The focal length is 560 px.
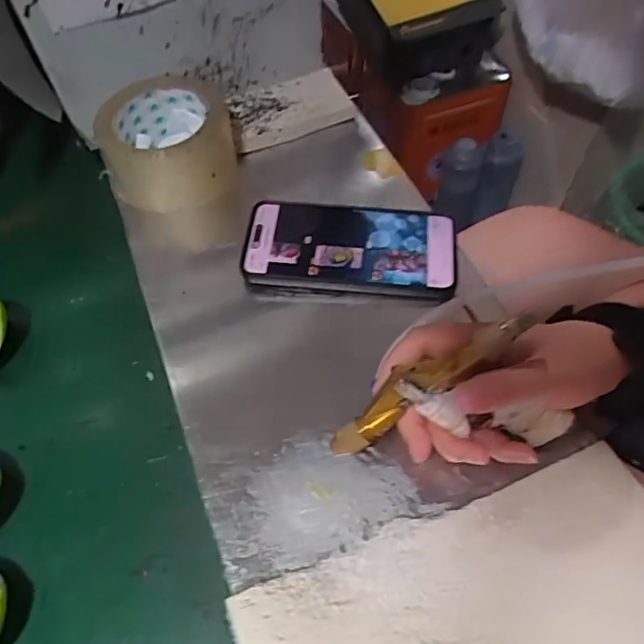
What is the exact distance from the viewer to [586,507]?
317mm

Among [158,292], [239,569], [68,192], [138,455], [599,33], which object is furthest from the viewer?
[599,33]

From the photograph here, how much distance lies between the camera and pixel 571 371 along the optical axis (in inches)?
11.72

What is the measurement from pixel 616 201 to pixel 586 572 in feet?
2.848

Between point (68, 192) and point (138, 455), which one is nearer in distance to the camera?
point (138, 455)

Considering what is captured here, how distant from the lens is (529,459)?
0.320m

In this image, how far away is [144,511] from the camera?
0.367 meters

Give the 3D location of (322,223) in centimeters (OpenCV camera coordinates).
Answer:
(0.0, -7.8, 44.5)

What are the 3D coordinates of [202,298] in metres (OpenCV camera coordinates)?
(-0.153, -0.030, 0.717)

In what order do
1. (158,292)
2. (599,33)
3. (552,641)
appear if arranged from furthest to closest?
(599,33) → (158,292) → (552,641)

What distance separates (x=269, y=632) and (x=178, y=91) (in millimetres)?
408

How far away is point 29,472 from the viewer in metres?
0.385

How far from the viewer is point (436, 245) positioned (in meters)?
0.425

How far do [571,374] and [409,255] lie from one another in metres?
0.160

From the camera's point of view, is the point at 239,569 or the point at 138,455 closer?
the point at 239,569

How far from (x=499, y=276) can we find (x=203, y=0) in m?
0.360

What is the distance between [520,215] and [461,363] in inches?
11.41

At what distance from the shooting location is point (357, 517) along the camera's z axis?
0.334 metres

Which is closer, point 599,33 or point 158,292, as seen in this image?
point 158,292

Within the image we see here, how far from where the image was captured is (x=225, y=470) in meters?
0.354

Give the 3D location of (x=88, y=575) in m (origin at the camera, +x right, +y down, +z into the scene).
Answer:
(-0.144, 0.156, 0.346)

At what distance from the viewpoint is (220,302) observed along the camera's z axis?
0.738m

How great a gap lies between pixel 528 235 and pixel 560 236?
0.029 metres
